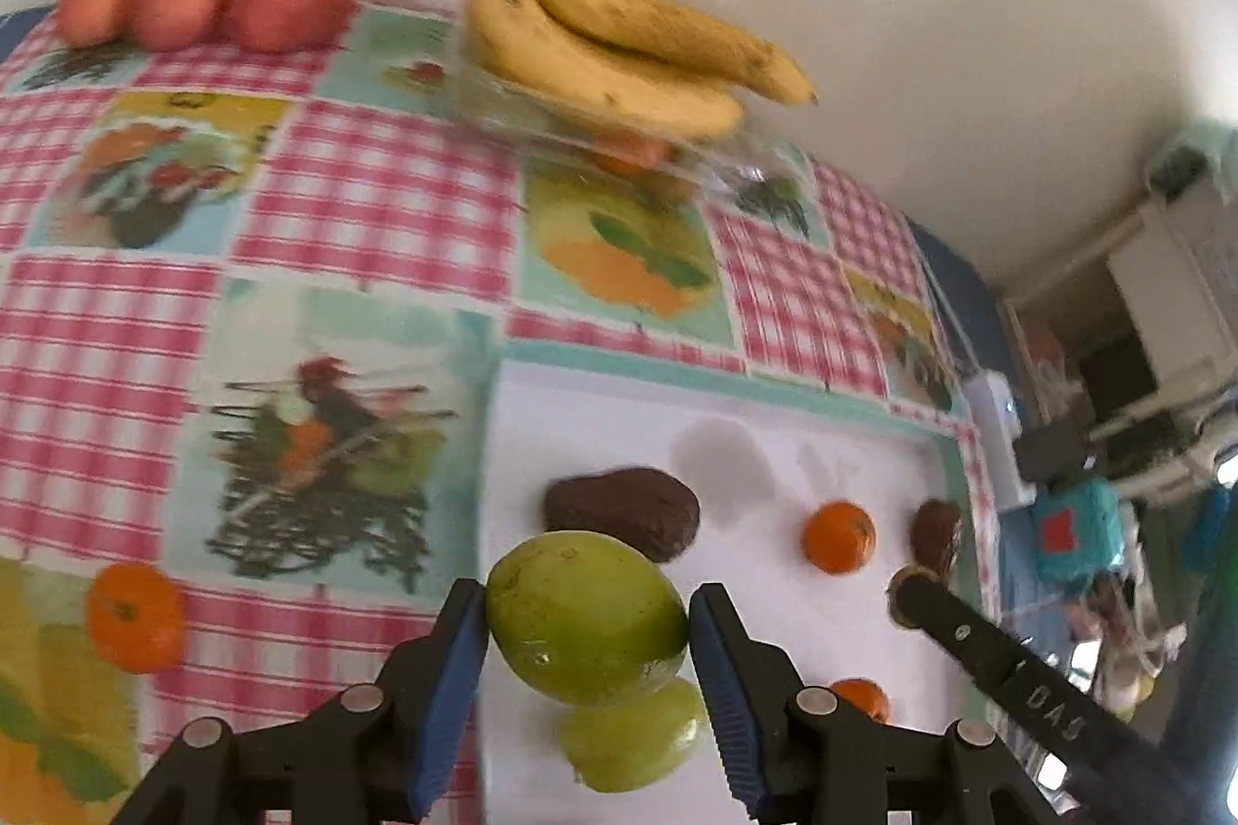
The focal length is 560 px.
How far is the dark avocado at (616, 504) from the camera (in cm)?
20.2
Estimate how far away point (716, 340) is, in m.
0.27
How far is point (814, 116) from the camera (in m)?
0.38
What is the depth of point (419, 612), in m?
0.18
